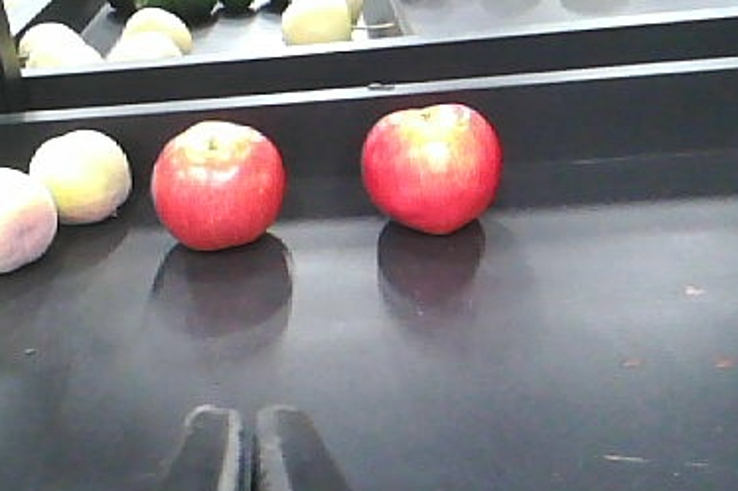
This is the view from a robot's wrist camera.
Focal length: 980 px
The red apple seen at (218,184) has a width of 9.6 centimeters.
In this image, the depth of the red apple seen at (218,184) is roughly 68.1 centimeters.
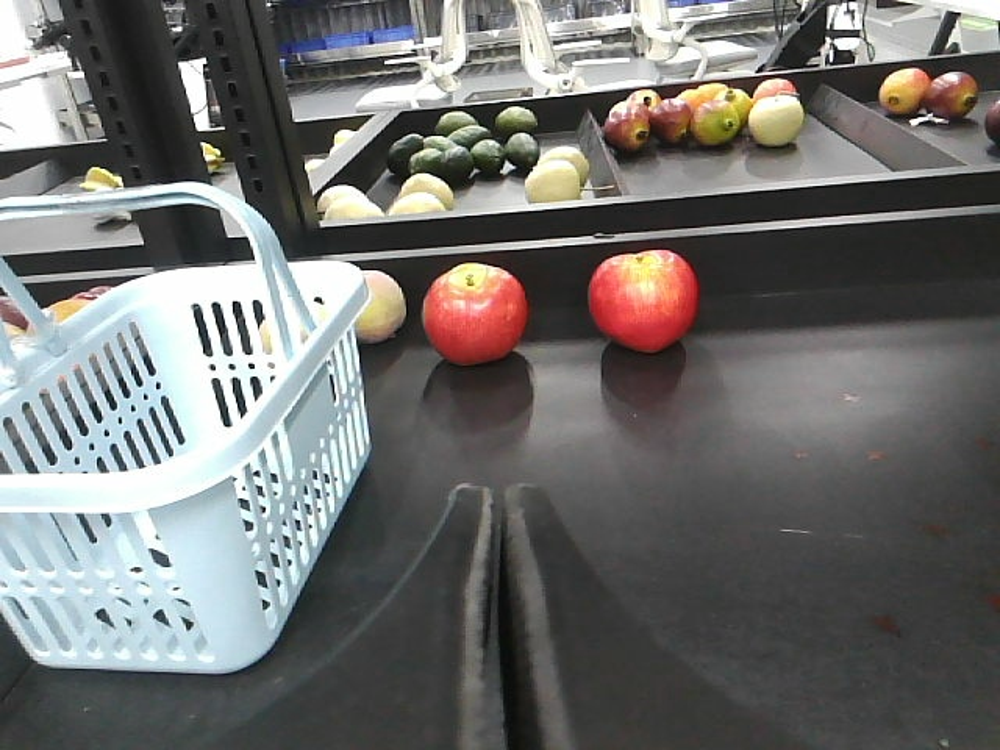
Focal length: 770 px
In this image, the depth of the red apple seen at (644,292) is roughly 66.7 centimeters.
